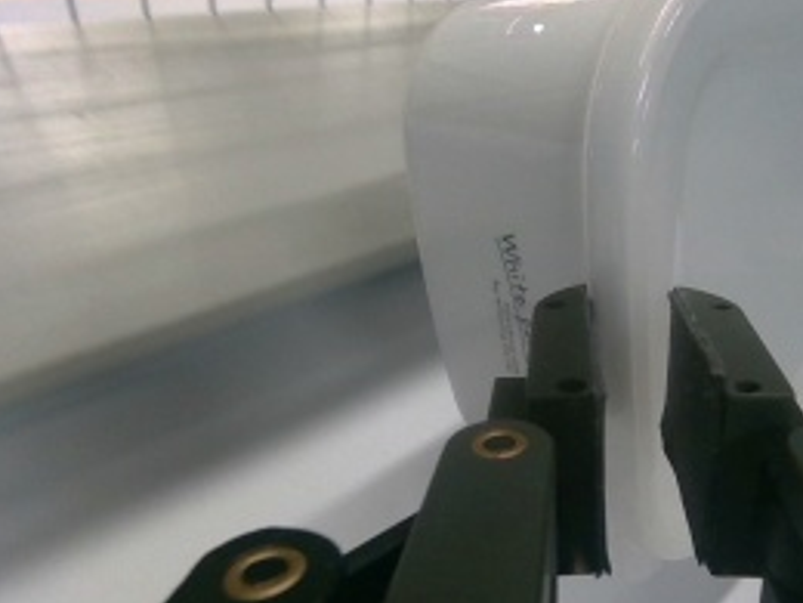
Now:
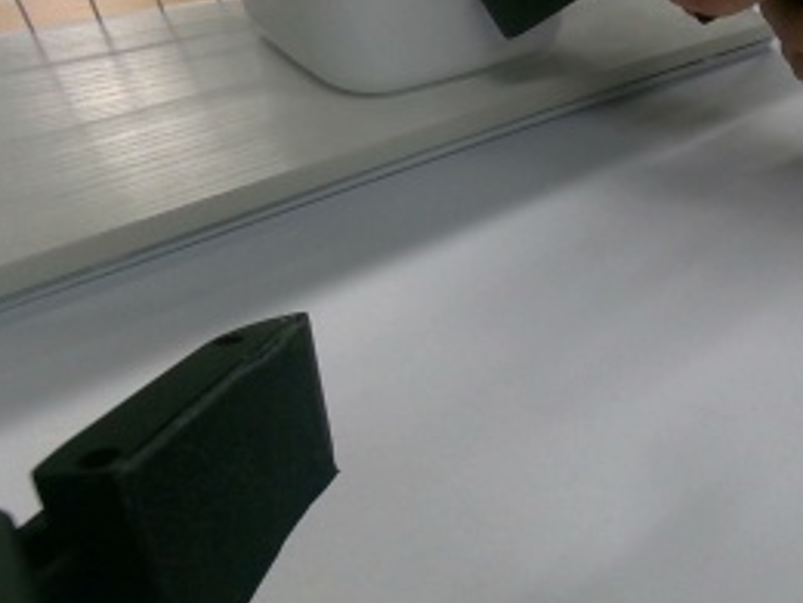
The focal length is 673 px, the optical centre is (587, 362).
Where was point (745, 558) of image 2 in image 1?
out of view
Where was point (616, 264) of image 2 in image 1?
hidden
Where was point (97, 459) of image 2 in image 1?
on the gripper
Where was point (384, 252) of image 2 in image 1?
[269, 431]
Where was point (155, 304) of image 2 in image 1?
out of view
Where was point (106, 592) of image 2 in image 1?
on the gripper
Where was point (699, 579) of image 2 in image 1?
out of view
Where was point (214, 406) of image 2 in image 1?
on the gripper
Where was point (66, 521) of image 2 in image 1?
on the gripper
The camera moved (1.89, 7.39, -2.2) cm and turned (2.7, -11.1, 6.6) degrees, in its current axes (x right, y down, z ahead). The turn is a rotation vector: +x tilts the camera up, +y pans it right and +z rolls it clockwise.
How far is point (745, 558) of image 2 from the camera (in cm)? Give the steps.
Same point in image 1: out of view, so can't triangulate
Depth by eye ≈ 15.9 cm
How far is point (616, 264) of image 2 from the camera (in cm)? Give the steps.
Same point in image 1: hidden, so can't triangulate
Depth by eye ≈ 23.2 cm
